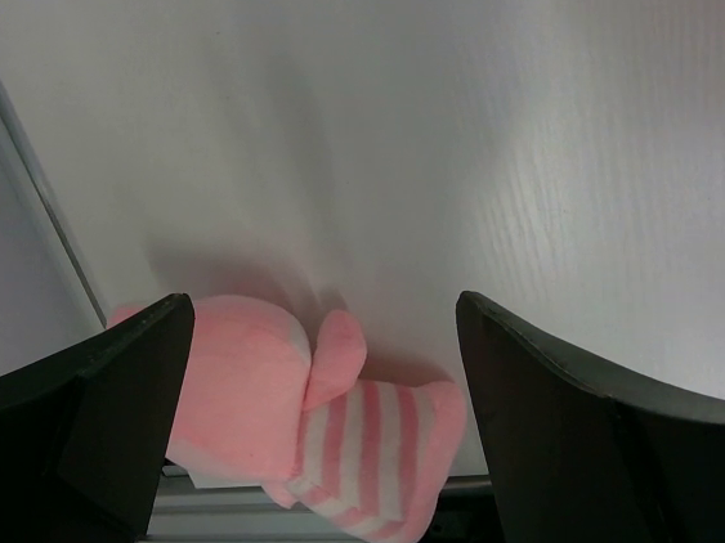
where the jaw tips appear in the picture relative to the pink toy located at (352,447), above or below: above
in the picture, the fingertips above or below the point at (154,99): below
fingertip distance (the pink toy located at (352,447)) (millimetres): 126
